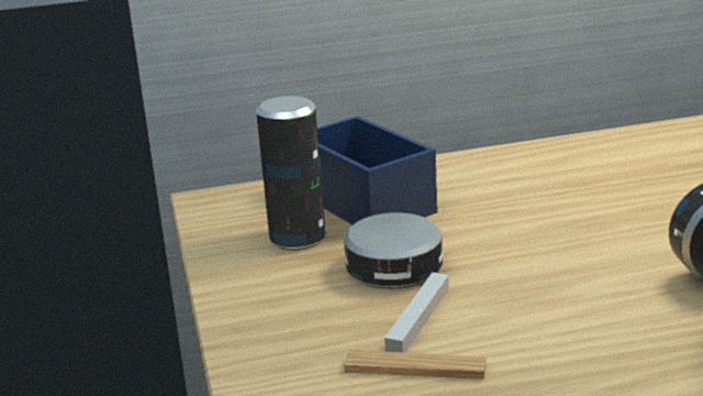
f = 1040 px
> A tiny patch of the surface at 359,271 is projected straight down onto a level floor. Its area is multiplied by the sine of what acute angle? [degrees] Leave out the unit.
0
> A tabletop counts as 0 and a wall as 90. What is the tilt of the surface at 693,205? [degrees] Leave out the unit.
47
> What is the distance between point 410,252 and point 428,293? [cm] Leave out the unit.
4.2
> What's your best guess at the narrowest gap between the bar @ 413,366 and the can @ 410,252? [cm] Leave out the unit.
10.3
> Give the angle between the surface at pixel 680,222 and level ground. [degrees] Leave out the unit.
72
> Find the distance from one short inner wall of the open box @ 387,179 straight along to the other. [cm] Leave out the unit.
12.1
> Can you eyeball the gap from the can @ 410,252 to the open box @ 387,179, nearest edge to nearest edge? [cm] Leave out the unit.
2.4
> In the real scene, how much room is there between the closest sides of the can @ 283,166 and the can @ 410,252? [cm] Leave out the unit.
4.1
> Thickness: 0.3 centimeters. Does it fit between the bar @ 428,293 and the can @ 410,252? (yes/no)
Yes
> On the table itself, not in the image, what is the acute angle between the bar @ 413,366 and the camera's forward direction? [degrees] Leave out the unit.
78
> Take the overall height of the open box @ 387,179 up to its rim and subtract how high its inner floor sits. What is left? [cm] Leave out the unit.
6.2
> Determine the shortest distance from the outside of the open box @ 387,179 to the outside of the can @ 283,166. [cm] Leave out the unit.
3.0
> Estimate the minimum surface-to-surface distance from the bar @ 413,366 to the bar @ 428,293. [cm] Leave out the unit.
0.6
